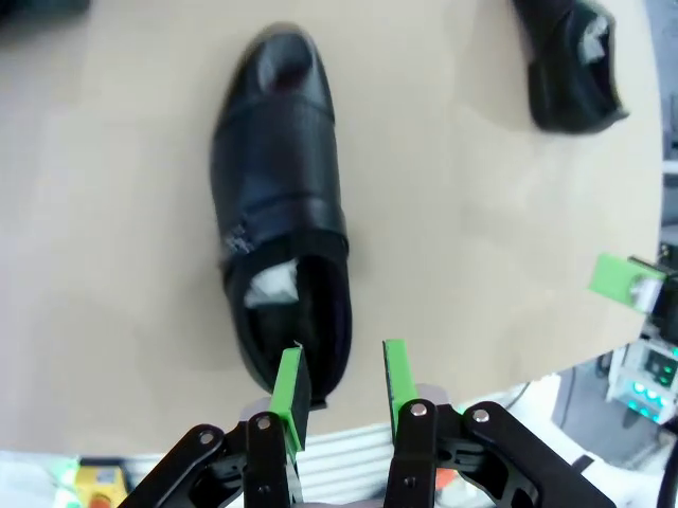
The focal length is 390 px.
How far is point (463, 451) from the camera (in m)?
0.093
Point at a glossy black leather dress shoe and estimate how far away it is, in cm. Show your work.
Location: (273, 147)
Edge pixels: (218, 223), (342, 210)
Size in pixels = √((342 − 218)² + (223 − 210)²) = 125 px
Actual size ≈ 8.1 cm
Distance = focal length × actual size ÷ size in pixels = 390 × 8.1 ÷ 125 = 25.3 cm
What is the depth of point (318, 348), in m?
0.253
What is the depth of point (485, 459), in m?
0.087
